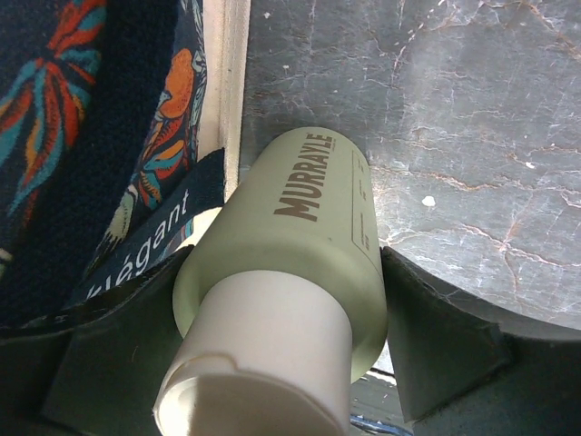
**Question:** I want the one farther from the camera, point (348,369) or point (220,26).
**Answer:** point (220,26)

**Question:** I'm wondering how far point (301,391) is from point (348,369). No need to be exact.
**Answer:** about 2 cm

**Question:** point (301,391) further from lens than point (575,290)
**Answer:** no

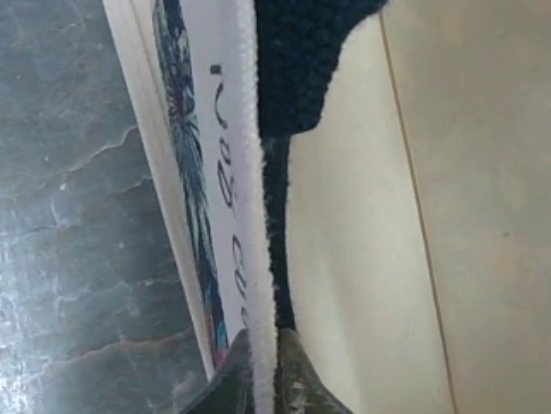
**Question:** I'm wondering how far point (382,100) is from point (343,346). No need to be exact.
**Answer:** about 12 cm

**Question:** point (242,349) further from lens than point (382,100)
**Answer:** no

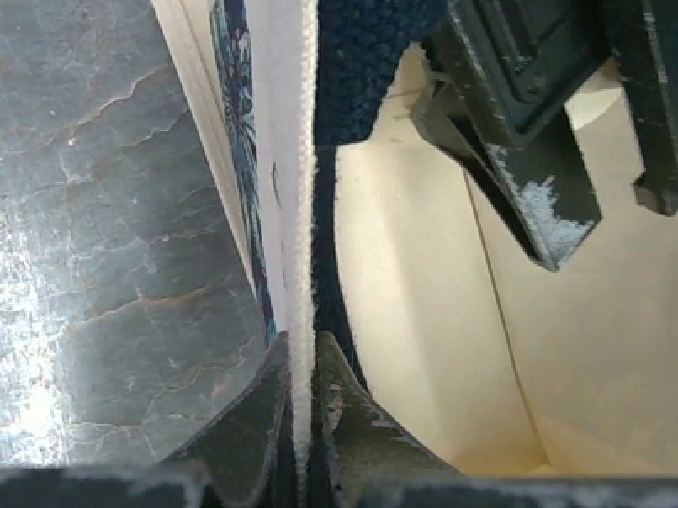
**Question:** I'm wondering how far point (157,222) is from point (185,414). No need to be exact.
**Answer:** about 9 cm

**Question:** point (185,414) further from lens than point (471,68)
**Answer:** yes

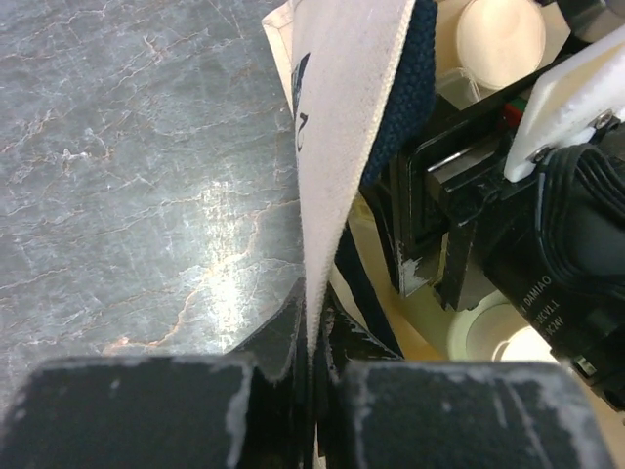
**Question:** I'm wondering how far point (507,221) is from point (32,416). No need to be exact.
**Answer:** about 12 cm

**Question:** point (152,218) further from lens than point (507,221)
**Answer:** yes

